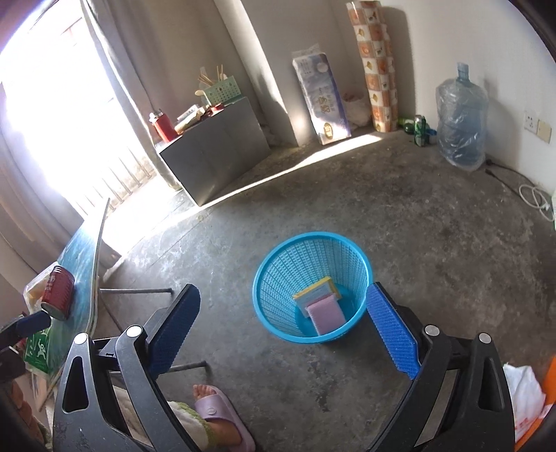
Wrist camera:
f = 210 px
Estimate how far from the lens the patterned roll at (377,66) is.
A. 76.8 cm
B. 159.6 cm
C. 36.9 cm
A
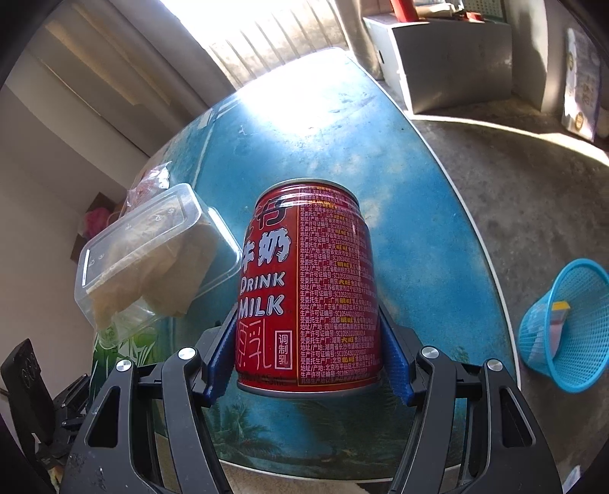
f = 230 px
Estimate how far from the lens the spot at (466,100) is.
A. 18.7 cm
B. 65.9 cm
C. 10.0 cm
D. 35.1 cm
B
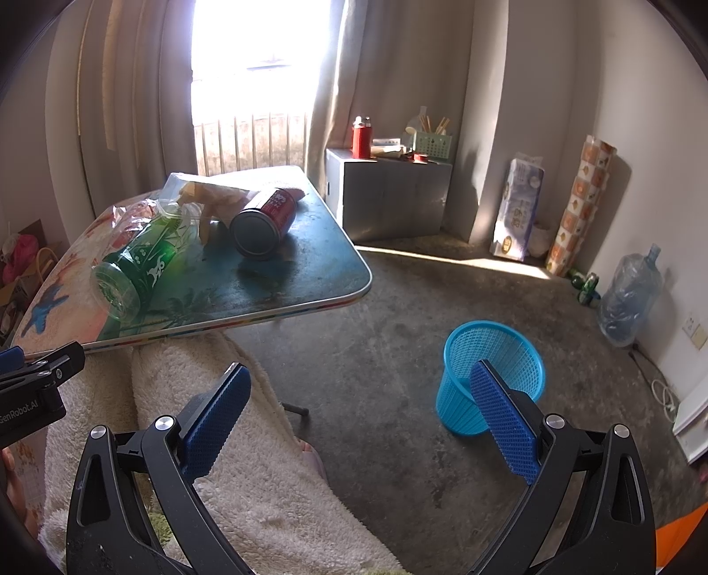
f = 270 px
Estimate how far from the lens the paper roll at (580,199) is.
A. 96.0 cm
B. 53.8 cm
A
